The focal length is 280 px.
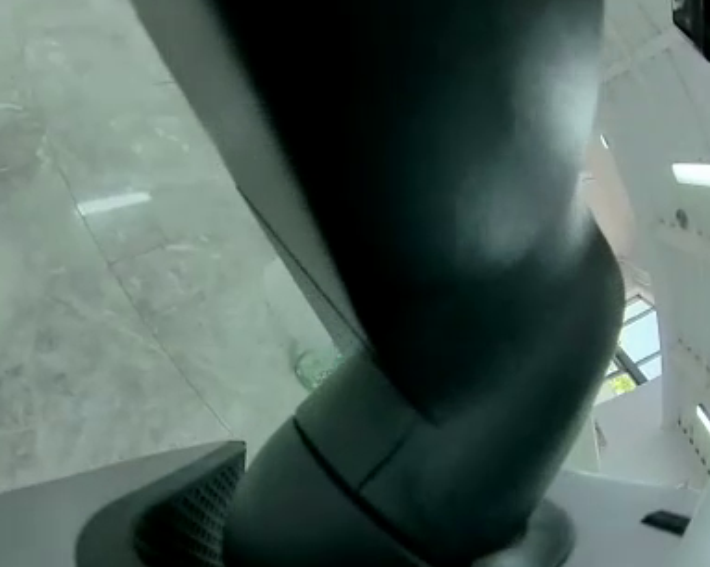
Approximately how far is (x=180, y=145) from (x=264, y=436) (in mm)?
764

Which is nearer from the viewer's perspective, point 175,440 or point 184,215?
point 175,440

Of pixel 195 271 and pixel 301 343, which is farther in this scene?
pixel 301 343

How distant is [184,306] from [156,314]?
59 millimetres

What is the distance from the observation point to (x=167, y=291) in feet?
1.491

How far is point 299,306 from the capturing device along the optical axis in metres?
0.651

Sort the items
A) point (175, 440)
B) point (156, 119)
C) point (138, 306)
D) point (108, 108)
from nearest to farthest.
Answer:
1. point (175, 440)
2. point (138, 306)
3. point (108, 108)
4. point (156, 119)

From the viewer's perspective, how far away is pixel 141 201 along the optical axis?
1.590 feet

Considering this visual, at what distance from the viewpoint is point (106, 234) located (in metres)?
0.393

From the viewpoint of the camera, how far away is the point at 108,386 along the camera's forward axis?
0.983 feet

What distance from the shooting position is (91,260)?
35.4 centimetres

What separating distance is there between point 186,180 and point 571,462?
1.254 metres

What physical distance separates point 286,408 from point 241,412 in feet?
0.377

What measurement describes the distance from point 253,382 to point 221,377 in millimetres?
73

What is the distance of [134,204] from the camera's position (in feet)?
1.528

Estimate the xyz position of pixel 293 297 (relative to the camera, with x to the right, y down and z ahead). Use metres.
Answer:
(-0.144, 0.032, 0.649)

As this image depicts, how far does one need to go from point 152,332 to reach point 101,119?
0.530 metres

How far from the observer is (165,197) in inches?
21.41

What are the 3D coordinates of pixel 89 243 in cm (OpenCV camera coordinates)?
(-44.0, -7.6, 36.0)

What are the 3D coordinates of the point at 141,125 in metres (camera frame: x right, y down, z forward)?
(-0.533, -0.419, 0.563)

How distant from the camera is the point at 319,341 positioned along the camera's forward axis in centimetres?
66.7

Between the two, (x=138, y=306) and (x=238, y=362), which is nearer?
(x=138, y=306)

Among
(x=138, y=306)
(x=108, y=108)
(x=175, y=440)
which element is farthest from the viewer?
(x=108, y=108)
